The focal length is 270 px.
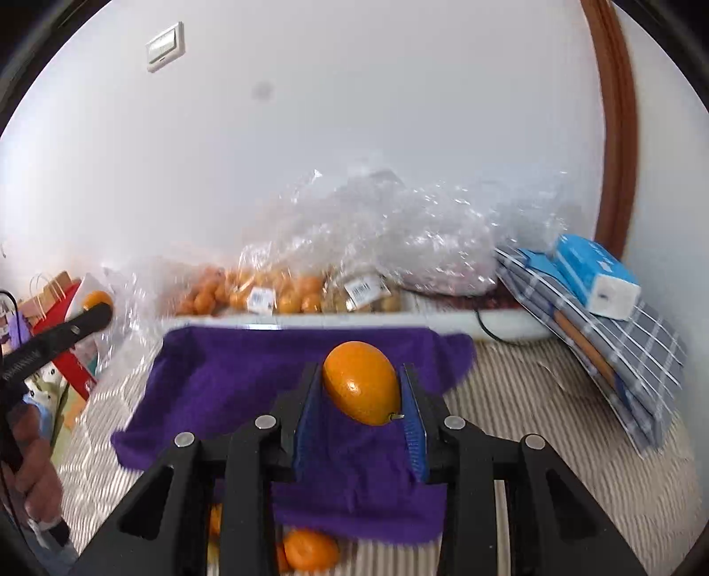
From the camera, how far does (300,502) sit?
0.18 meters

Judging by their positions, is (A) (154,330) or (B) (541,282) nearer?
(B) (541,282)

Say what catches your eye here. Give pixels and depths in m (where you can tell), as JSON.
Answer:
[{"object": "purple towel", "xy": [230, 377], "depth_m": 0.298}, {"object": "oval orange fruit", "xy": [361, 383], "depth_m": 0.108}, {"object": "blue box", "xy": [594, 274], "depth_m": 0.240}, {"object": "cable", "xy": [486, 329]}]

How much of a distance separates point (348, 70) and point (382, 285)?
32.4 cm

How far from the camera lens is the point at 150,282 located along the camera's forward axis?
31.6 cm

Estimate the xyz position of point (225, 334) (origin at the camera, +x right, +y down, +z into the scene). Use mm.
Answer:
(-177, 44, 326)

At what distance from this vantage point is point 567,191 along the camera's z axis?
1.150ft

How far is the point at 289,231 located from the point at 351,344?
0.34m

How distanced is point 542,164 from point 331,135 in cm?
34.8

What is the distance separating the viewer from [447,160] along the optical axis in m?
0.36

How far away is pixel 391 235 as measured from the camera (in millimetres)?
373

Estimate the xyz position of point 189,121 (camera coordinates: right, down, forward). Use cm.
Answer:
(-29.0, -30.6, 32.0)

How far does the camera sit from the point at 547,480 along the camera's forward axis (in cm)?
4.9

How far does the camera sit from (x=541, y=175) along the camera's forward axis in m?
0.34

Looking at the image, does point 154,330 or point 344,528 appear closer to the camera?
point 344,528

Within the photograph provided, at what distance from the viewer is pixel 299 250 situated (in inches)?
16.16

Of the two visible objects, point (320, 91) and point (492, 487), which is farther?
point (320, 91)

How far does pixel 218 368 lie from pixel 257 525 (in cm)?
31.7
